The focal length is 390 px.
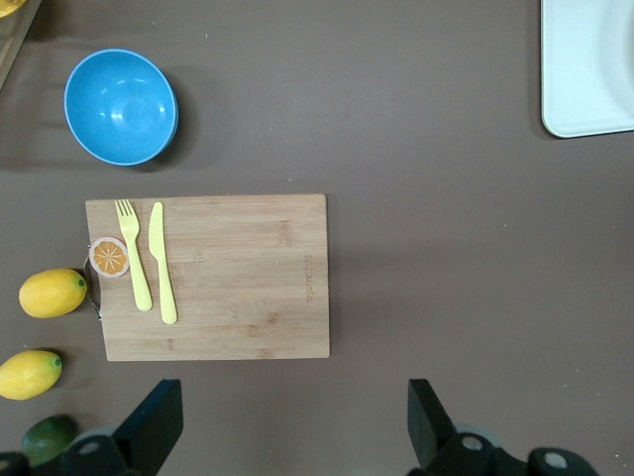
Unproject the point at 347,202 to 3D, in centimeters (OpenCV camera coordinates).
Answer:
(3.7, -5.5, 53.1)

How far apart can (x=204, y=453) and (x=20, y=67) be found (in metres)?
0.610

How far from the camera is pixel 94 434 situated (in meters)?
0.108

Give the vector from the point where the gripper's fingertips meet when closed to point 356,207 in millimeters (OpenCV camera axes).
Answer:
(60, -110, 368)

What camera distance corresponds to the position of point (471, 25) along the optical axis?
0.489 metres

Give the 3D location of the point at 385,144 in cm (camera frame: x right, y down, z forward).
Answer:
(8.8, -13.2, 51.6)

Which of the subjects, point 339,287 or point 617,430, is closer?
point 339,287

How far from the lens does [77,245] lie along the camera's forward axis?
0.542 metres

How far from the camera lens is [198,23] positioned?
1.608ft

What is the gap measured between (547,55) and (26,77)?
2.236 feet

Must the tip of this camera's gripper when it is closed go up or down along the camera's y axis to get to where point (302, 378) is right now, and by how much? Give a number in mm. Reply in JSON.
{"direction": "down", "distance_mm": 143}

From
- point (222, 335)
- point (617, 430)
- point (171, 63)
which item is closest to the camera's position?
point (171, 63)

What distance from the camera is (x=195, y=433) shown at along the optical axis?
597mm

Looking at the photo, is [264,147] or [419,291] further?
[419,291]

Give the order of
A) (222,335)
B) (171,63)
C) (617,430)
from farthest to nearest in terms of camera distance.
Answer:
(617,430)
(222,335)
(171,63)

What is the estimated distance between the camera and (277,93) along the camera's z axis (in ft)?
1.657

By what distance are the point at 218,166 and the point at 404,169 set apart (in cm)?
25.4

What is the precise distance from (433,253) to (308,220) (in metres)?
0.183

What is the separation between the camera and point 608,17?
0.483 meters

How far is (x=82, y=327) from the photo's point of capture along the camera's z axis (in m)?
0.565

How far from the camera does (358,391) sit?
1.910 ft

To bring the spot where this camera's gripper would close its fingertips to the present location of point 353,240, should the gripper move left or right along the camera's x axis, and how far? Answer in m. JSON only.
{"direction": "right", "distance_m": 0.057}

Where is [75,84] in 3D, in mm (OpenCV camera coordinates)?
(-293, -189, 456)

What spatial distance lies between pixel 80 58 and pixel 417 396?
0.583 m

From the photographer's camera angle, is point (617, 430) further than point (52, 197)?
Yes

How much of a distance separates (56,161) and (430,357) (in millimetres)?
599

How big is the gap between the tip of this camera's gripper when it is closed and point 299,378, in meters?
0.439
